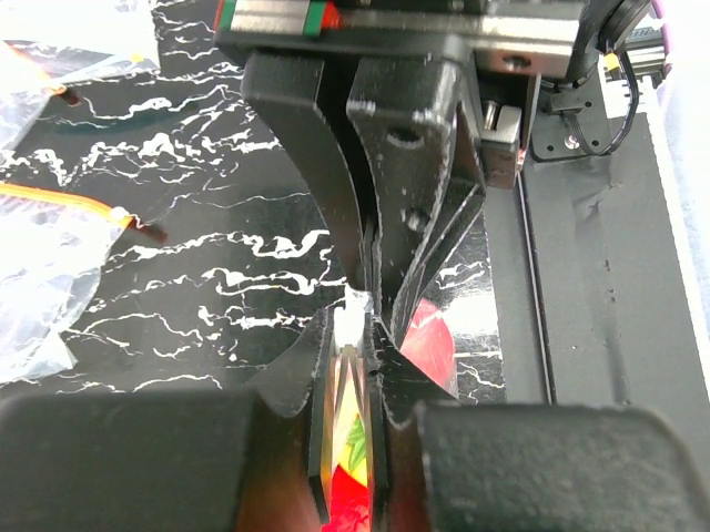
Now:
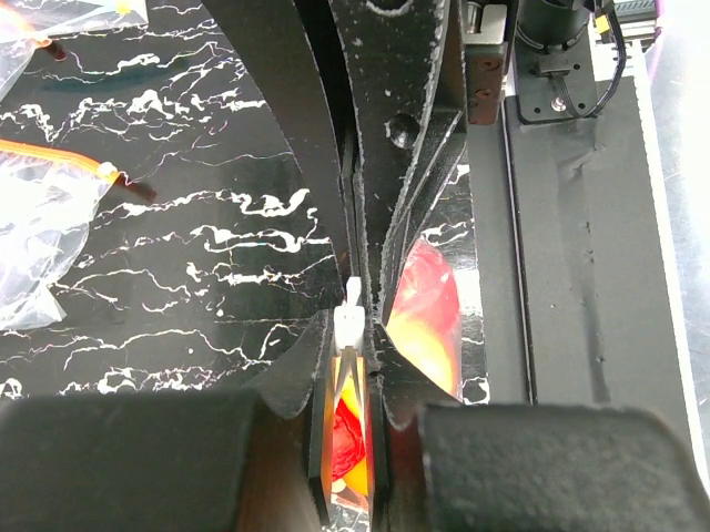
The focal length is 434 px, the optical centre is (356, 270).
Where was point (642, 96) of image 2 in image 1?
[656, 132]
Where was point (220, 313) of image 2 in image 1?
[232, 357]
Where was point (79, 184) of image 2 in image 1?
[91, 228]
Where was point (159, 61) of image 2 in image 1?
[170, 105]
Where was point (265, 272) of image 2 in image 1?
[278, 315]
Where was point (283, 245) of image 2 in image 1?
[296, 287]
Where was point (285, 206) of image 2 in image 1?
[298, 248]
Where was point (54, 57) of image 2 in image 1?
[68, 102]
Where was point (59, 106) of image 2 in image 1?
[72, 151]
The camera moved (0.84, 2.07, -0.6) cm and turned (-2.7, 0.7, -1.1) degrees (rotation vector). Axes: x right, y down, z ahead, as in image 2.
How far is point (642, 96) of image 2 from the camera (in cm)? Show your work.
Same point in image 1: (656, 132)
Lens distortion: small
Without the rotation = (656, 132) rotated by (2.7, -0.7, 1.1) degrees = (656, 116)
Parallax in y = 116 - 96 = 20 px
Pixels from centre = 116 - 270 = -154 px
Depth = (focal length * move down - pixels from centre * move ahead) / parallax = (434 * 2.07 - (-154) * (-0.6)) / 20 = (898.38 - 92.4) / 20 = 805.98 / 20 = 40.3 cm
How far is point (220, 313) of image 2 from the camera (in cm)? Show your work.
Same point in image 1: (232, 357)
Lens distortion: small
Without the rotation = (232, 357) rotated by (2.7, -0.7, 1.1) degrees = (226, 334)
Parallax in y = 334 - 313 = 21 px
Pixels from centre = 334 - 270 = 64 px
Depth = (focal length * move down - pixels from centre * move ahead) / parallax = (434 * 2.07 - 64 * (-0.6)) / 21 = (898.38 - (-38.4)) / 21 = 936.78 / 21 = 44.6 cm
